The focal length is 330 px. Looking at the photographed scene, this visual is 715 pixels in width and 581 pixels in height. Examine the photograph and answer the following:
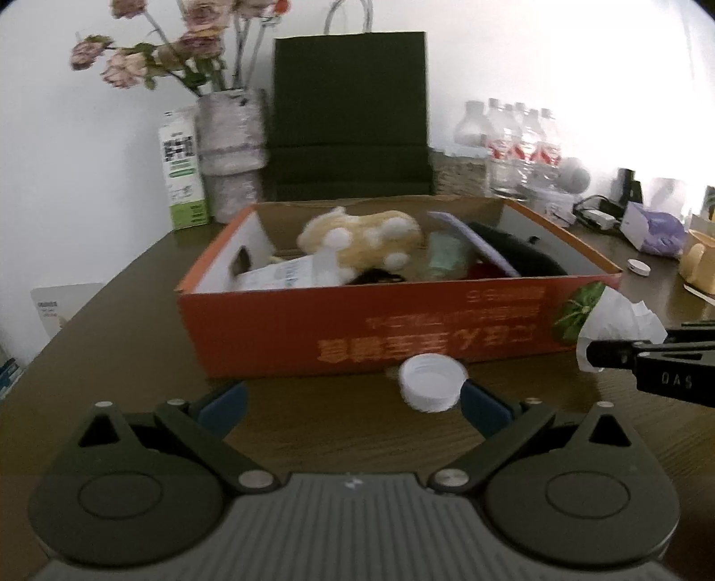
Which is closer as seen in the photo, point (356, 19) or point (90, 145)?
point (356, 19)

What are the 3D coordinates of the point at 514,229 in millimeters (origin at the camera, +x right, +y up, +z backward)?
(199, 87, -376)

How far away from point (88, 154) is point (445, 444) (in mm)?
925

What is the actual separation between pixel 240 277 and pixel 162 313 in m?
0.13

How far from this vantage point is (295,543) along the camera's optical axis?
41 millimetres

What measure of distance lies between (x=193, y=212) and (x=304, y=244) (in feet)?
1.28

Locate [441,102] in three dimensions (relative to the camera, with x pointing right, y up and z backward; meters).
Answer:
(0.171, 0.389, -0.563)

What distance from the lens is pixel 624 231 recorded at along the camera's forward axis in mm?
493

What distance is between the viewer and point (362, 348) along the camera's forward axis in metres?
0.21

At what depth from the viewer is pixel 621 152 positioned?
0.58m

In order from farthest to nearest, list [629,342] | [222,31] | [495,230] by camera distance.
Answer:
[222,31] → [495,230] → [629,342]

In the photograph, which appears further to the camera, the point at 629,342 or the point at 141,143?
the point at 141,143

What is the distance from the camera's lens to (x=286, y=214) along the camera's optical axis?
39.3 cm

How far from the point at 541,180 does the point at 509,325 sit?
20.74 inches

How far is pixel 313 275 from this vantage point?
240 millimetres

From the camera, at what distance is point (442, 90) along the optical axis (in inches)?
21.62

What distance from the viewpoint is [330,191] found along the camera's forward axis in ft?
1.77

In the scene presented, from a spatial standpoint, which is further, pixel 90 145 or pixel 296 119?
pixel 90 145

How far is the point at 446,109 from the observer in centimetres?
57.0

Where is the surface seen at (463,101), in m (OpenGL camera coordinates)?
(0.218, 0.397, -0.559)

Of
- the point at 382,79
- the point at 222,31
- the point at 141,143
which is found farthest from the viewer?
the point at 141,143

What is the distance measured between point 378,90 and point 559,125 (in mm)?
435

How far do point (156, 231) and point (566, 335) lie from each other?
80.8 centimetres
